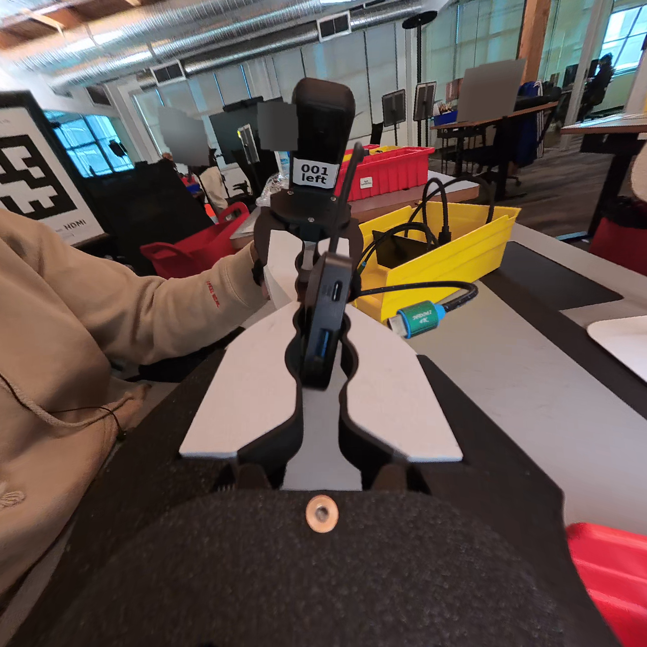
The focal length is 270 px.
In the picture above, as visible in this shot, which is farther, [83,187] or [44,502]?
[83,187]

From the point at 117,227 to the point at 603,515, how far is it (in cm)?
131.0

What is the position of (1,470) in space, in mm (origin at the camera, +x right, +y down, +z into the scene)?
(-300, 137, 253)

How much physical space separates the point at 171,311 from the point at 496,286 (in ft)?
1.65

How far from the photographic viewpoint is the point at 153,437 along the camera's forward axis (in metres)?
0.07

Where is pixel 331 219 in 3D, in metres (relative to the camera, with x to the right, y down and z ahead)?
(0.007, -0.090, 0.237)

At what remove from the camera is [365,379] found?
0.276 ft

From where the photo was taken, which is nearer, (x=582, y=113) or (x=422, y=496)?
(x=422, y=496)

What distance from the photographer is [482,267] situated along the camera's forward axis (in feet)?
1.53

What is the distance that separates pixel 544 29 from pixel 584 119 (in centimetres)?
207.2

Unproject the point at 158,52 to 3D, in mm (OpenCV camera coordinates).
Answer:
(-2706, -4453, 4453)

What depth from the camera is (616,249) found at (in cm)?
158.0

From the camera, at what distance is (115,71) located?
4.54 m

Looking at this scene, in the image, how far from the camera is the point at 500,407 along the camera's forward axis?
27.8 cm

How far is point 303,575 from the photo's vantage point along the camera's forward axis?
0.138 feet

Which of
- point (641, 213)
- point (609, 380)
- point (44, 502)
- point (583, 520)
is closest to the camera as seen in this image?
point (583, 520)

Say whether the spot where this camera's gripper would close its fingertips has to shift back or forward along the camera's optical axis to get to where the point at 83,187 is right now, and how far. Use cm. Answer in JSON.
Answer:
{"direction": "forward", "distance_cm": 51.0}

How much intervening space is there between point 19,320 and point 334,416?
0.36 metres

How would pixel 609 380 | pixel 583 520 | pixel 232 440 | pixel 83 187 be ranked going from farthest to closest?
pixel 83 187 > pixel 609 380 > pixel 583 520 > pixel 232 440

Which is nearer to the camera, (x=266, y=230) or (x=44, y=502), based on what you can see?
(x=266, y=230)

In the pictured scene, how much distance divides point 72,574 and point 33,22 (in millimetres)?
6776

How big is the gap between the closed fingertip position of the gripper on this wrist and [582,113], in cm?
659.0

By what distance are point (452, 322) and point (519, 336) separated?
0.271 ft

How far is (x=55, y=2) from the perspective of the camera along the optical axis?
272.3 centimetres

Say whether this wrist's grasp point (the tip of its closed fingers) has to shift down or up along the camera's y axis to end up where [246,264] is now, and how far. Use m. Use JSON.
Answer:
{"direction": "up", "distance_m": 0.062}

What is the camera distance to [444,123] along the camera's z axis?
3369mm

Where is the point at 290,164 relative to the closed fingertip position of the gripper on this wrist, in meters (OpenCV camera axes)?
(-0.028, -0.129, 0.091)
